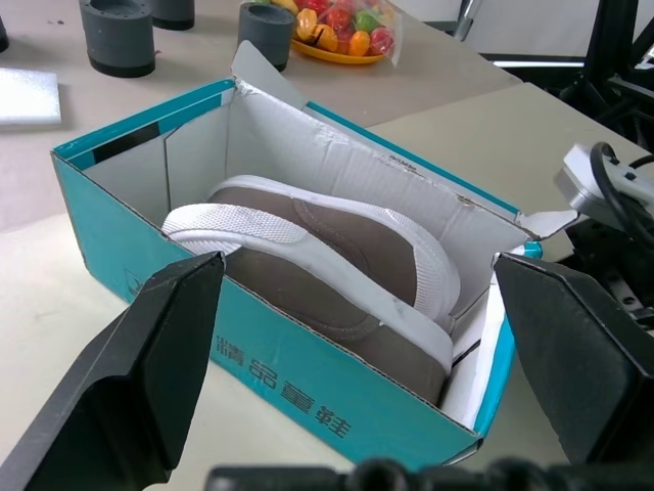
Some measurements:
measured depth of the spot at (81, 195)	17.6 centimetres
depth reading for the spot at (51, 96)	33.3 centimetres
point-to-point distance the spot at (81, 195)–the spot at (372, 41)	44.8 centimetres
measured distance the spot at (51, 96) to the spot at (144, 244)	25.4 centimetres
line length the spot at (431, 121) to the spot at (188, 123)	32.3 centimetres
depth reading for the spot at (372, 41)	51.5 centimetres
